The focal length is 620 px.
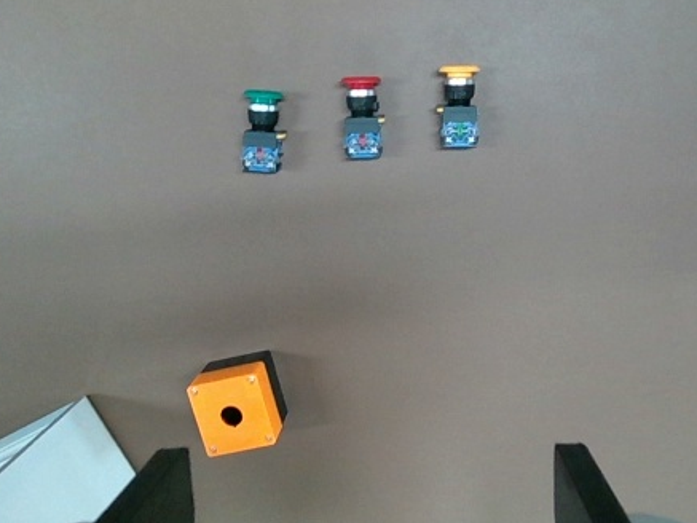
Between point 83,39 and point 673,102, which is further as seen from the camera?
point 83,39

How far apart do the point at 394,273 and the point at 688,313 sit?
1.026 ft

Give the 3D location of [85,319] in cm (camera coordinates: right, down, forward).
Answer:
(-27.8, 6.1, 69.0)

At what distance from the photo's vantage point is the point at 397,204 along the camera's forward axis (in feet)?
2.052

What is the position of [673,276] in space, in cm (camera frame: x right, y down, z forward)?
(33.9, 1.7, 61.1)

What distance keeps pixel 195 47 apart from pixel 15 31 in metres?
0.177

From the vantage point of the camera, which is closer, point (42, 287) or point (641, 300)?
point (641, 300)

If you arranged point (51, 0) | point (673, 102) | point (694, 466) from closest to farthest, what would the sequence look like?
1. point (673, 102)
2. point (51, 0)
3. point (694, 466)

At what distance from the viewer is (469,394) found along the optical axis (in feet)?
2.187

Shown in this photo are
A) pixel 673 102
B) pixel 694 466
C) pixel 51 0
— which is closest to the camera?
pixel 673 102

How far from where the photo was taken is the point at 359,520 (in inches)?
28.27

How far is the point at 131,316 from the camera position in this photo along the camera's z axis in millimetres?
684

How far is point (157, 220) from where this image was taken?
0.656 metres

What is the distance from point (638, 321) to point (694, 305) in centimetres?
6.1

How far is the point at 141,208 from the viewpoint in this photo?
2.149 feet

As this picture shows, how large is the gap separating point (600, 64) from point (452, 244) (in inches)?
9.05

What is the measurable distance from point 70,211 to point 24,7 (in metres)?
0.202

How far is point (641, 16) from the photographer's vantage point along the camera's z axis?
0.554 metres

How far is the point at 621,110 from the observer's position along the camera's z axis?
0.578 m

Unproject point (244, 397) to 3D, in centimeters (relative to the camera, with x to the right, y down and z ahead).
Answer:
(-10.0, 13.3, 62.4)

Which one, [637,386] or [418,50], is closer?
[418,50]

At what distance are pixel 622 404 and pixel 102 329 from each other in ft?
1.857

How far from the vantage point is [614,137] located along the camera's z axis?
584 millimetres
